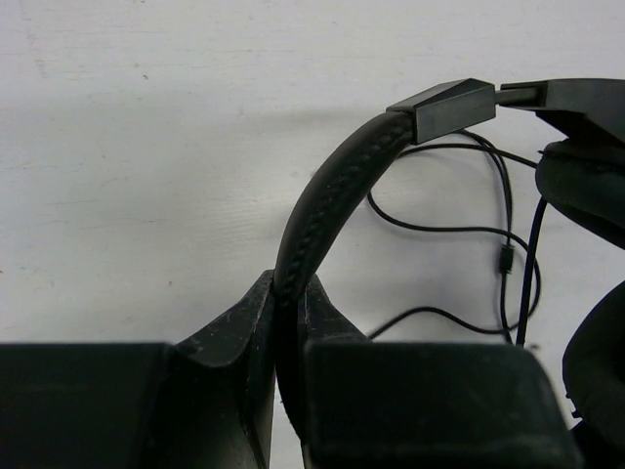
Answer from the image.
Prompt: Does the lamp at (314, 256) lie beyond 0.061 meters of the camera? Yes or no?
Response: no lamp in this image

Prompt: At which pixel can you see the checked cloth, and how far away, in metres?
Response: not in the image

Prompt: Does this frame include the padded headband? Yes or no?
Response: yes

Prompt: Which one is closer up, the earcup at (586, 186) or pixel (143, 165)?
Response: earcup at (586, 186)

